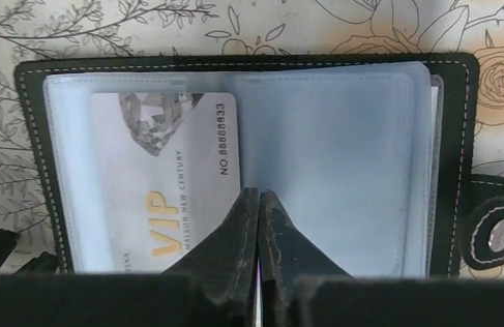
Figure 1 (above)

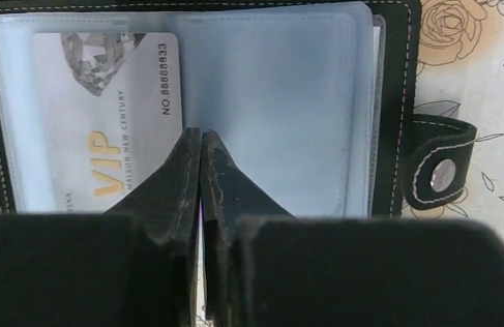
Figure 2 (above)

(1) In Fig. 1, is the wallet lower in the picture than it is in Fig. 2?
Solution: yes
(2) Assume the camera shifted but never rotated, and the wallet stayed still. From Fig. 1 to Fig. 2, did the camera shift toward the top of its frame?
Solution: no
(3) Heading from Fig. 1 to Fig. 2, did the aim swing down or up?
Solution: down
